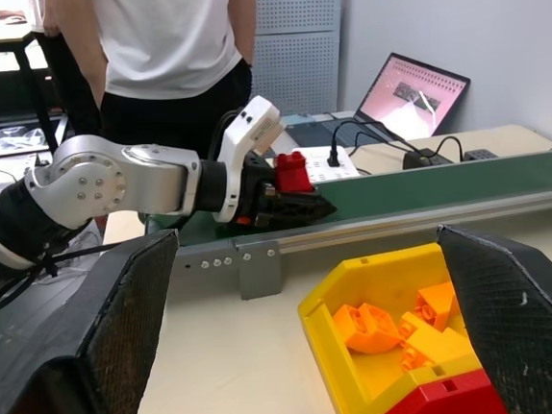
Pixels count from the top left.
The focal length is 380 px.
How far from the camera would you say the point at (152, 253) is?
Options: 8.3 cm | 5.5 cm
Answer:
8.3 cm
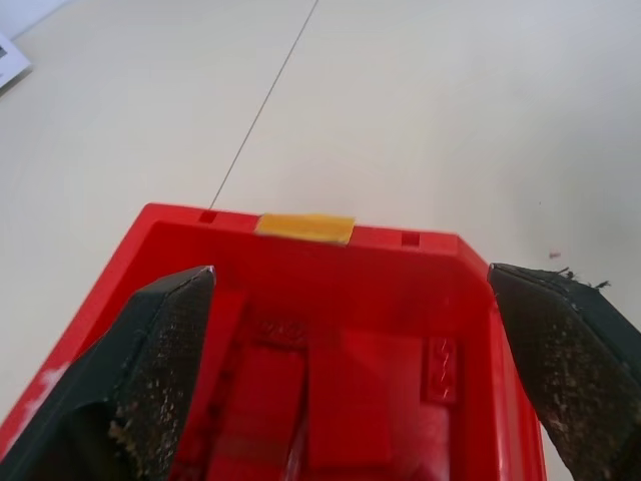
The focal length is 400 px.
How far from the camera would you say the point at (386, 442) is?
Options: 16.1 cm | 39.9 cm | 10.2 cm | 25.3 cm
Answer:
16.1 cm
